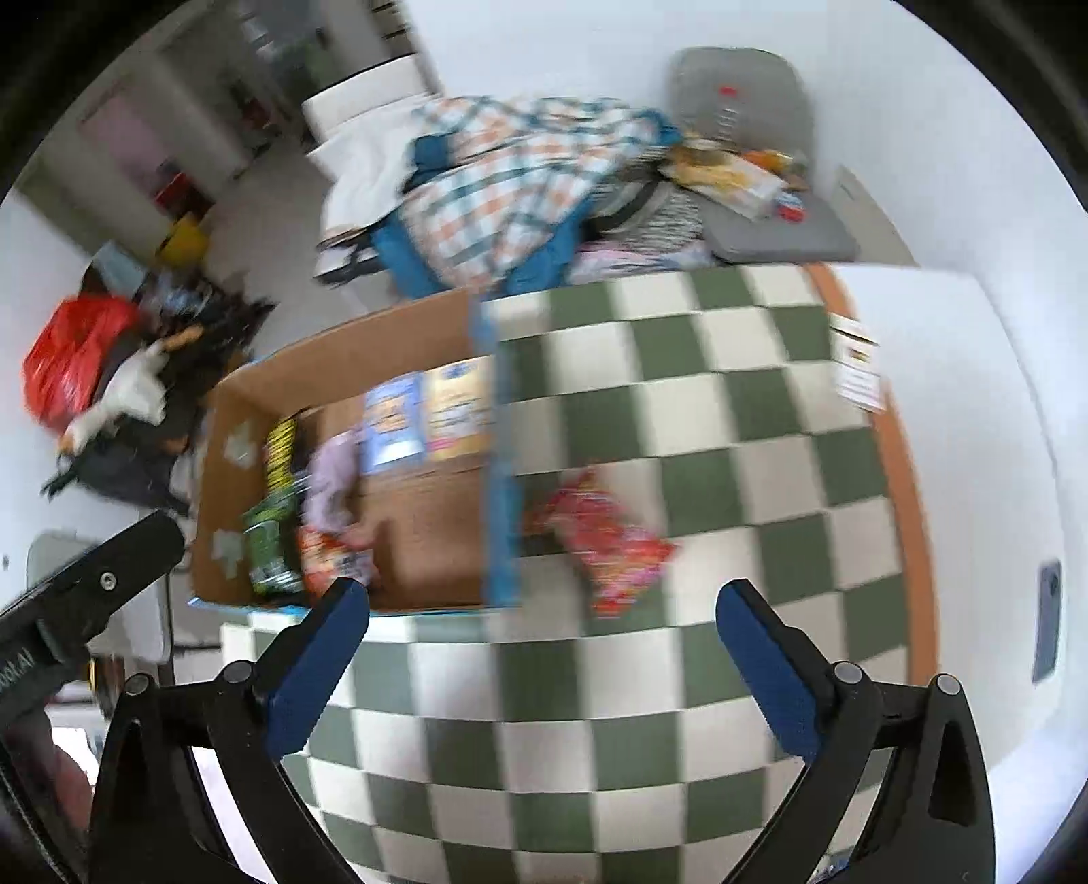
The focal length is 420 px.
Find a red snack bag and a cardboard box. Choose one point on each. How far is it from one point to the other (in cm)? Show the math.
Red snack bag: at (621, 557), depth ≈ 30.8 cm
Cardboard box: at (447, 520), depth ≈ 36.4 cm
Offset in the image plane ≈ 14.4 cm
Depth offset = 36.4 − 30.8 = 5.6 cm
Total distance = √(offset in the image plane² + depth offset²) = √(14.4² + 5.6²) = 15.5 cm
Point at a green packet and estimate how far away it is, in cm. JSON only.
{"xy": [270, 523], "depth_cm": 35.0}
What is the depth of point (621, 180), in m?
0.736
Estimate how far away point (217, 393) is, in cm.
35.6
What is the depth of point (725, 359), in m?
0.366
